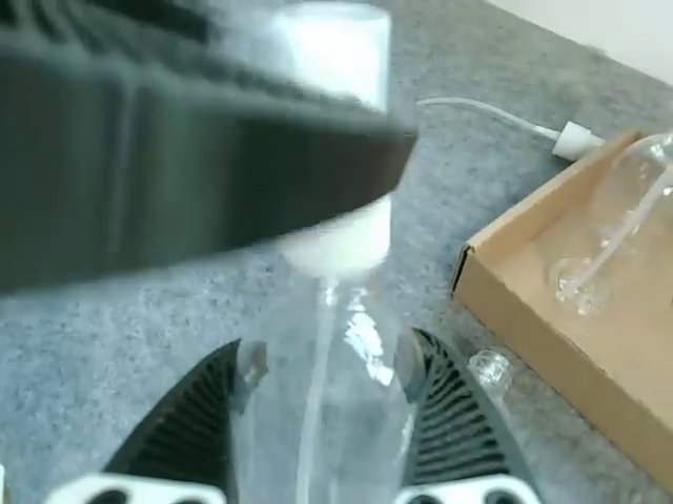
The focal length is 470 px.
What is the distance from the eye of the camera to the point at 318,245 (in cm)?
9.8

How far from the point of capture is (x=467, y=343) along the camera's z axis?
0.24 m

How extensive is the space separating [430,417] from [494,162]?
26.1 cm

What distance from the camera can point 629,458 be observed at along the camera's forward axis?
207mm

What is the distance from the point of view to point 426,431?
9.4cm

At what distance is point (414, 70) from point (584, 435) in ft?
0.98

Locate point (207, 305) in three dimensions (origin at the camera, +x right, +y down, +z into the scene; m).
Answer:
(-0.074, 0.028, 0.249)

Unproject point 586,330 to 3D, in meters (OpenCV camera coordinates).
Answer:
(0.121, 0.040, 0.243)

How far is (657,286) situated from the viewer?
262mm

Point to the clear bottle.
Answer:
(314, 450)

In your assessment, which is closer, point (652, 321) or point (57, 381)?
point (57, 381)

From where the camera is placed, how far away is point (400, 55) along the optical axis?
411 millimetres

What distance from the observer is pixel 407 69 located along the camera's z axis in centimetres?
39.6

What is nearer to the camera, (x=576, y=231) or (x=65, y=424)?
(x=65, y=424)

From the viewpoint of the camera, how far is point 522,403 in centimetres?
22.1

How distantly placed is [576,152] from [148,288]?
11.00 inches

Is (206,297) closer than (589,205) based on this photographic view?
Yes

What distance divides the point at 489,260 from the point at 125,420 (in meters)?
0.19
